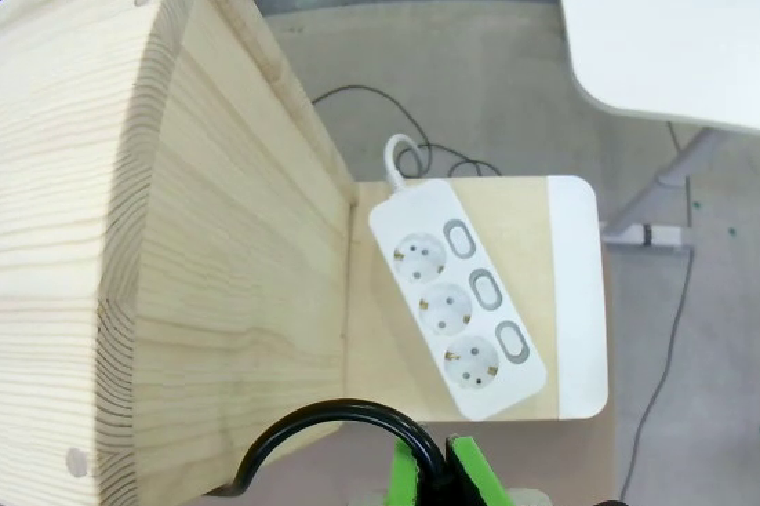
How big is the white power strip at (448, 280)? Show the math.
Real span ≈ 17.3 cm
Edges: (403, 190), (511, 406)
Span in pixels = √((511 - 403)² + (406 - 190)²) = 241 px
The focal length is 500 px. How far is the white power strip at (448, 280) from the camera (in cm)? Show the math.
Distance from the camera = focal length · real span / span in pixels = 500 · 17.3 / 241 = 35.9 cm
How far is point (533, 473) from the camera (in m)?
0.42
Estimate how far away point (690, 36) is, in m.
0.46
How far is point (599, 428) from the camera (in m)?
0.42
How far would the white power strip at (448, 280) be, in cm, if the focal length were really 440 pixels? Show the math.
Distance from the camera = focal length · real span / span in pixels = 440 · 17.3 / 241 = 31.6 cm
